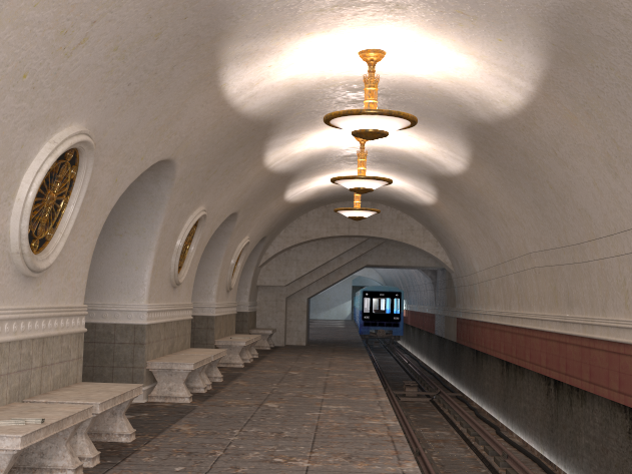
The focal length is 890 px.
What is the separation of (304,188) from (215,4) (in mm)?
12362

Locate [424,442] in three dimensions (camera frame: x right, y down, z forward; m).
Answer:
(1.94, 3.67, 15.97)

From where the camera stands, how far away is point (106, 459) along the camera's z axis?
727 centimetres

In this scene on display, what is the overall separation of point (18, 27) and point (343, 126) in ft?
15.4

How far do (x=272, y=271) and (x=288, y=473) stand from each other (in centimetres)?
1782

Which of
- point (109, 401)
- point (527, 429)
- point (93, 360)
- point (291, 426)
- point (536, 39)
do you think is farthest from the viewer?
point (527, 429)

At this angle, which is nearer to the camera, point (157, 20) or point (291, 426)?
point (157, 20)

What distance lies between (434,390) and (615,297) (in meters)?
13.7

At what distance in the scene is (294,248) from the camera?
24725mm

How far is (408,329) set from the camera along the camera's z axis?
44.0 m

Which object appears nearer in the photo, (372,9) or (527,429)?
(372,9)

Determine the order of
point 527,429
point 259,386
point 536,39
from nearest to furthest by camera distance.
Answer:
point 536,39 < point 259,386 < point 527,429

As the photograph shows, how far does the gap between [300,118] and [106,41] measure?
243 inches

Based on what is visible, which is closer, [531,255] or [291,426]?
[291,426]

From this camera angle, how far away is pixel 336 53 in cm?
947

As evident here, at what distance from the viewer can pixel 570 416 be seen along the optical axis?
12458 mm

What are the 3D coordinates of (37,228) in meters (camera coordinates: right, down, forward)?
(-2.31, -0.07, 7.37)

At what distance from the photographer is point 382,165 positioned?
683 inches

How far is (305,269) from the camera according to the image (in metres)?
24.7

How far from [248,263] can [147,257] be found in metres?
11.8

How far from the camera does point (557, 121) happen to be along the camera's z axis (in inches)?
366

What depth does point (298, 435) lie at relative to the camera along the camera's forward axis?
29.0 ft

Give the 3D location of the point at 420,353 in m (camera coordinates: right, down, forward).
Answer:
(4.31, 4.80, 36.84)
